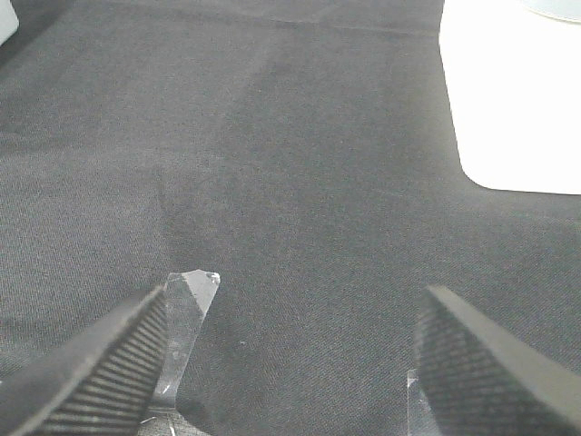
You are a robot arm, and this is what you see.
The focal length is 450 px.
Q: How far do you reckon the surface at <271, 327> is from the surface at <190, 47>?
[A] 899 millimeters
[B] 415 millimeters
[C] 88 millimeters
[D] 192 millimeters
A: [B] 415 millimeters
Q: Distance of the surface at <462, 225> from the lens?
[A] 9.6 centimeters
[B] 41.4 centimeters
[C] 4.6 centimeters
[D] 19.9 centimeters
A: [B] 41.4 centimeters
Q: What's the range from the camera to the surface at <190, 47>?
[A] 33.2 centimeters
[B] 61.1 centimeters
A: [B] 61.1 centimeters
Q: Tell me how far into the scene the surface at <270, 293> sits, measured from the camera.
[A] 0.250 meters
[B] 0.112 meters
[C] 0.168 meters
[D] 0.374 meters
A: [D] 0.374 meters
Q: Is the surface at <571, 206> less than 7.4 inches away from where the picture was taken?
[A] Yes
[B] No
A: [B] No
